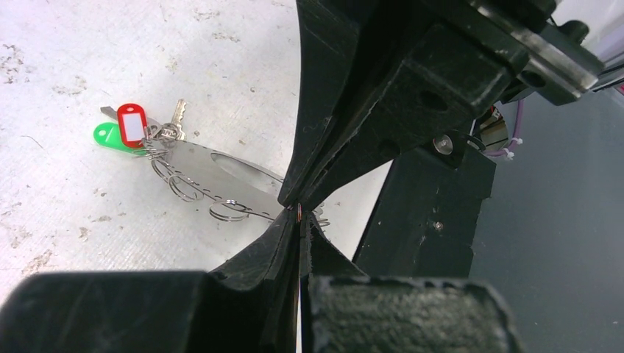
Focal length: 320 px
The distance from the camera to pixel (27, 175) is 9.7 inches.
From the lens, pixel (186, 131) is about 11.9 inches away.
Straight-line distance, pixel (186, 131) to pixel (148, 254): 4.6 inches.
Ranking pixel (148, 254) and pixel (288, 65) by depth, the farther comes out as pixel (288, 65).
Pixel (140, 159) sits 11.0 inches from the camera.
Of pixel (201, 95) and pixel (363, 18), the lower depth value goes to pixel (363, 18).
